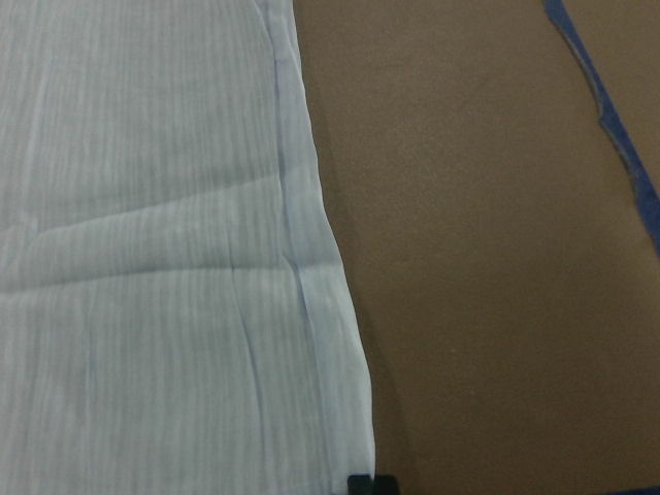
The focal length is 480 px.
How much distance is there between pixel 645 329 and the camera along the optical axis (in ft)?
0.55

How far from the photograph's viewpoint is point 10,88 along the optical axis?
0.25m

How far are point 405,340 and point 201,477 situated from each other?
0.08 m

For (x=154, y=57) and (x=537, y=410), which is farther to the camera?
(x=154, y=57)

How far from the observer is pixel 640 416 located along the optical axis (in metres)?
0.15

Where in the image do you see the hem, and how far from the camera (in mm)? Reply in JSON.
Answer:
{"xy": [312, 268], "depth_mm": 186}

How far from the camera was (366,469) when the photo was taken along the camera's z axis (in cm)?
15.6

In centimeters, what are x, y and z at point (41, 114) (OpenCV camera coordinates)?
(-14.4, -6.5, 23.6)

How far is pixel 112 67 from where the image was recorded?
0.804 feet

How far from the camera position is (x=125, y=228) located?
0.665 ft

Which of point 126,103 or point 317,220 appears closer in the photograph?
point 317,220

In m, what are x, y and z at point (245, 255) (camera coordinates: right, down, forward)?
(-0.034, 0.004, 0.192)

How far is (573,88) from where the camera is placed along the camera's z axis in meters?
0.21

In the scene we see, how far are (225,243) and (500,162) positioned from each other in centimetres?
11.9

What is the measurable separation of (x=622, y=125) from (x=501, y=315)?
0.335 feet

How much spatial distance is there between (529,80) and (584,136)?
3.6 centimetres

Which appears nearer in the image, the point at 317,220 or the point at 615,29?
the point at 317,220

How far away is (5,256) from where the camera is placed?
0.666 feet
